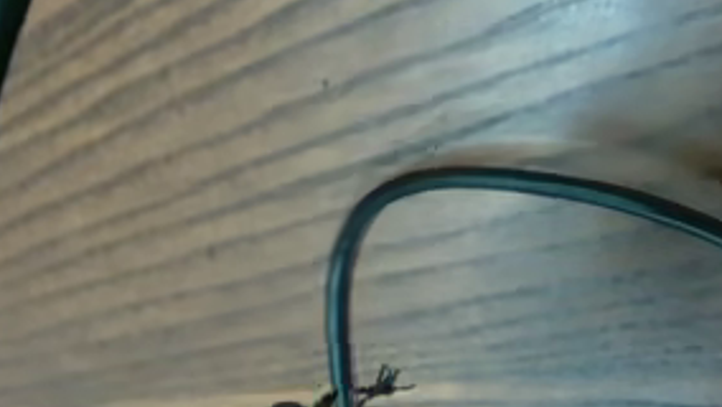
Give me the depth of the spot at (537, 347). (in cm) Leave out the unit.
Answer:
18.4
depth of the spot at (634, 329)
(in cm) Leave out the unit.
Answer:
17.3
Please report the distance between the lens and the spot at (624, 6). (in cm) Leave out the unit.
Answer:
15.5
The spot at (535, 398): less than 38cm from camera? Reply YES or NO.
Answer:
YES
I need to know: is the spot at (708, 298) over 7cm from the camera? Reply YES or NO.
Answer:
YES
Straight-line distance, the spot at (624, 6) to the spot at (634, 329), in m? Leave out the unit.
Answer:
0.066
